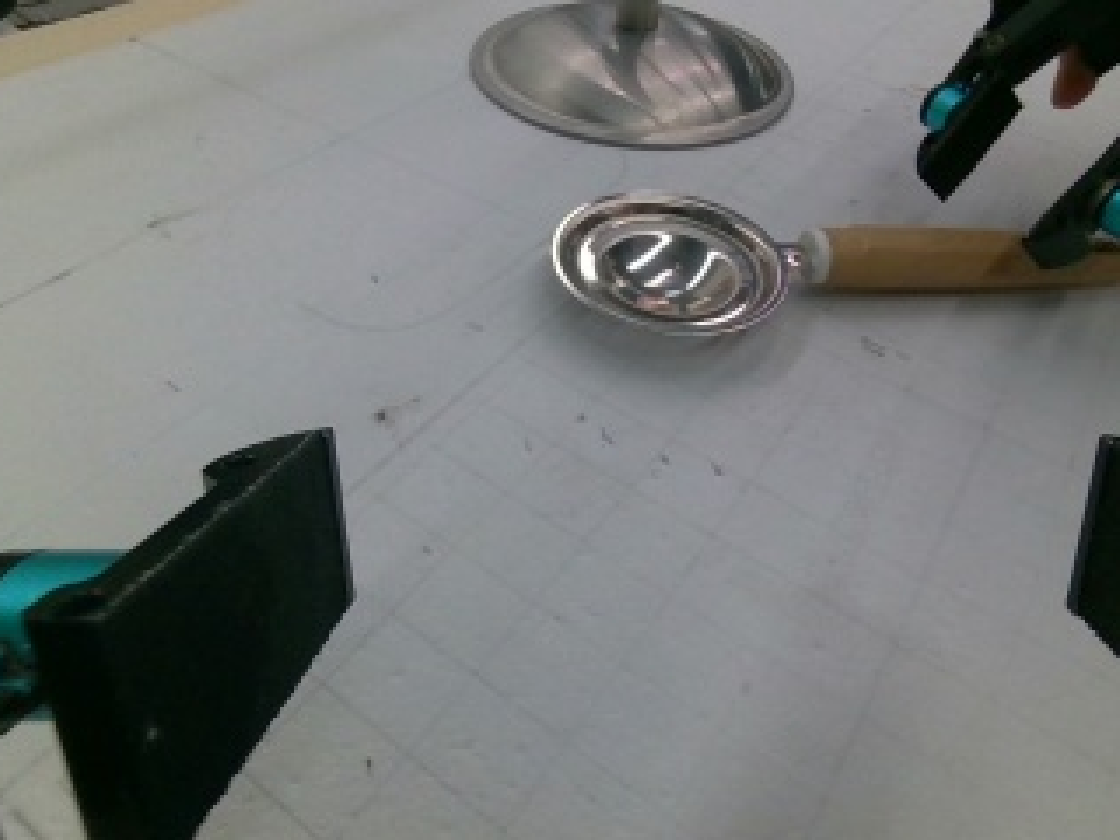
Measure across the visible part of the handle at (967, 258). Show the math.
True size ≈ 2.0 cm
Edges: (967, 229), (967, 288)
Apparent size = 288 - 229 = 59 px
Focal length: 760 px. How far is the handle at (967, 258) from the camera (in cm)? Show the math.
Depth = focal length · true size / apparent size = 760 · 2.0 / 59 = 25.8 cm
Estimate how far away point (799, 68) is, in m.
0.37
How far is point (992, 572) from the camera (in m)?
0.18
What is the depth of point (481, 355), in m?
0.22
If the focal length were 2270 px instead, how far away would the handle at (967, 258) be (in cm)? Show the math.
Depth = focal length · true size / apparent size = 2270 · 2.0 / 59 = 76.9 cm
